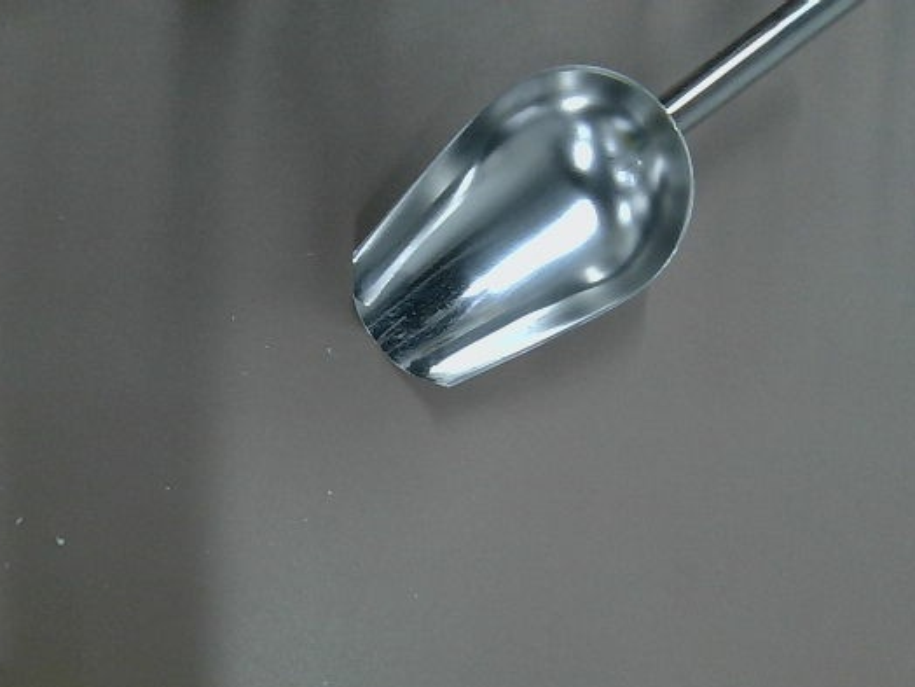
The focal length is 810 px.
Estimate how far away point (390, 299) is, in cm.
34.5
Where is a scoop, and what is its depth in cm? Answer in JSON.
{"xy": [533, 221], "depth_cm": 33.8}
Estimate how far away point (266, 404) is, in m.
0.356
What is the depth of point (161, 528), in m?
0.355
